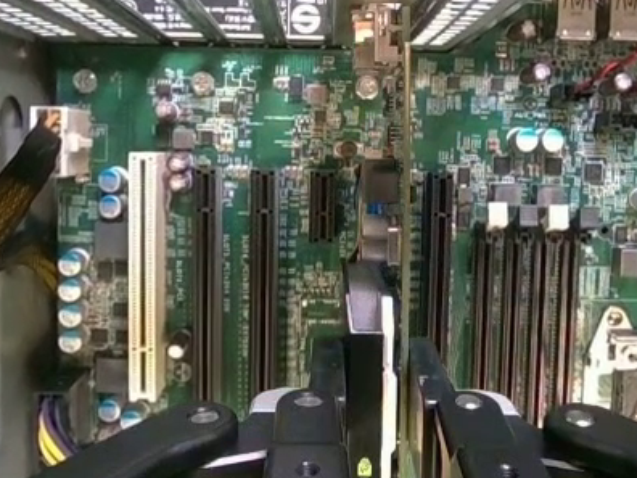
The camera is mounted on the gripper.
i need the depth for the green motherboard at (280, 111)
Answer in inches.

8.8

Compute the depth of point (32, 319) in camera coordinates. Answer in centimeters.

22.7

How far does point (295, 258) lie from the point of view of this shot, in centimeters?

23.1

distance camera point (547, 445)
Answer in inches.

4.1

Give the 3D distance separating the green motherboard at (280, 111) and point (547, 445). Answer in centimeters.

15.1

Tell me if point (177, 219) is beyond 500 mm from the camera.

No

